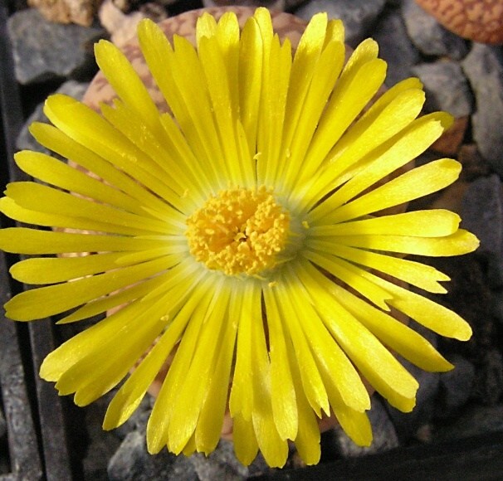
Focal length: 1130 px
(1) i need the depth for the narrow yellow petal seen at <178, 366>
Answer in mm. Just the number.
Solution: 78
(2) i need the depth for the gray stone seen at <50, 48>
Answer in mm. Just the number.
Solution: 106
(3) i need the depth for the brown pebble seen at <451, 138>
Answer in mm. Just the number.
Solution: 103
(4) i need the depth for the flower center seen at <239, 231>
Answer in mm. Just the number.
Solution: 79
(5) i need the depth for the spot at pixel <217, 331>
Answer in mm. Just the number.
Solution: 79
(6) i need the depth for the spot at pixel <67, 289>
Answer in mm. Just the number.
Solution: 77
